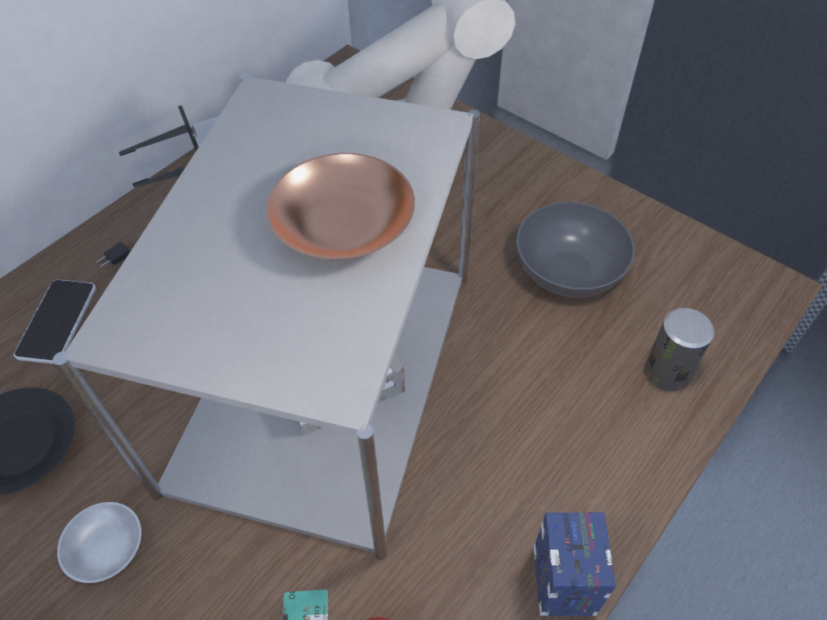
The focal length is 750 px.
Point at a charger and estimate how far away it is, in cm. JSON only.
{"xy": [115, 254], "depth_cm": 123.1}
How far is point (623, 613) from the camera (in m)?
1.540
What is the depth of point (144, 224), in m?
1.293
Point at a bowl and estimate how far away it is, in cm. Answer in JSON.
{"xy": [98, 542], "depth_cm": 95.6}
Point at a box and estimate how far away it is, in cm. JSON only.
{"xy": [573, 564], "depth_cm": 82.1}
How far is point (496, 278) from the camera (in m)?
1.215
